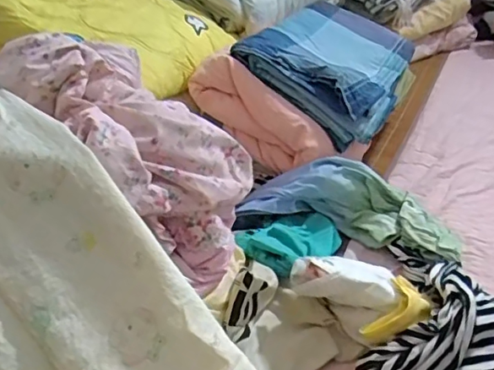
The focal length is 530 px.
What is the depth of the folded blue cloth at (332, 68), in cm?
106.3
